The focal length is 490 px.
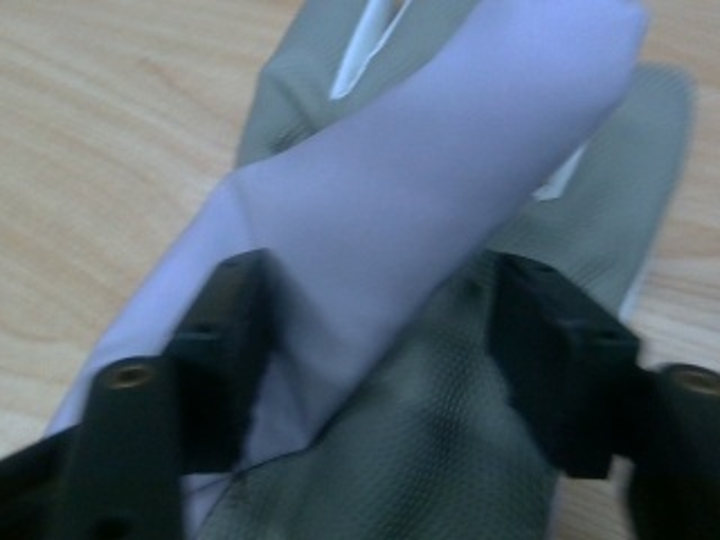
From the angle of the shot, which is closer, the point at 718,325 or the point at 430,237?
the point at 430,237

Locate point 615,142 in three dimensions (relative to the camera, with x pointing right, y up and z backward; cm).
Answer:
(6.7, 3.3, -13.2)

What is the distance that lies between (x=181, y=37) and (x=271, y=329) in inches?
5.18

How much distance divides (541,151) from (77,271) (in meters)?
0.127

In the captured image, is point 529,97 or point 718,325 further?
point 718,325

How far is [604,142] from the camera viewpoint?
132 mm

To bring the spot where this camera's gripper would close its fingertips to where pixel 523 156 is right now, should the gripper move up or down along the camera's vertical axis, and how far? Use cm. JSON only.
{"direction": "up", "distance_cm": 2.4}

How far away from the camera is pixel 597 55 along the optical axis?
6.9cm

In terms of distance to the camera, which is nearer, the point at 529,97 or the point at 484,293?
the point at 529,97

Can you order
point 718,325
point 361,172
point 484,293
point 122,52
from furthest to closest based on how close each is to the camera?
point 122,52, point 718,325, point 484,293, point 361,172

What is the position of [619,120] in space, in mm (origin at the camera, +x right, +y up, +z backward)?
(69, 40, -134)

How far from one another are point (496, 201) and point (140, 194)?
112mm

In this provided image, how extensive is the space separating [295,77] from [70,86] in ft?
0.289

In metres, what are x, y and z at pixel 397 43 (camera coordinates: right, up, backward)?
(0.010, 0.064, -0.140)

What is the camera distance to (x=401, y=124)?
3.14 inches

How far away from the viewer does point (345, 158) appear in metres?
0.085

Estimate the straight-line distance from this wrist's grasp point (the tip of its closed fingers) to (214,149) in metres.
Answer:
0.077

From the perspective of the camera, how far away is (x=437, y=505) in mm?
90

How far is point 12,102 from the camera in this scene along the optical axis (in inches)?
6.39

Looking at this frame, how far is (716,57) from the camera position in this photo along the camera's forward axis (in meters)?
0.159

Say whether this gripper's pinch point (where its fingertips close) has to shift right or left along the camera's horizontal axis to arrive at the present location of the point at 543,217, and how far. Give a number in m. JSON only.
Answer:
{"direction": "right", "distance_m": 0.038}

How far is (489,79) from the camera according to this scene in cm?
7.3

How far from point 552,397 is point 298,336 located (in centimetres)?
4.5

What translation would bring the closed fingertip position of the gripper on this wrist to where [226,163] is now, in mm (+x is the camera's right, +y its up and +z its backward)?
(-44, 40, -38)

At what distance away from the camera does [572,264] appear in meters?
0.105

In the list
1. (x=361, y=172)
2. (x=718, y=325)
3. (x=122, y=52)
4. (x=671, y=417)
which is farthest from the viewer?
(x=122, y=52)

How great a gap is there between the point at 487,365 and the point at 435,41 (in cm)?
9.0
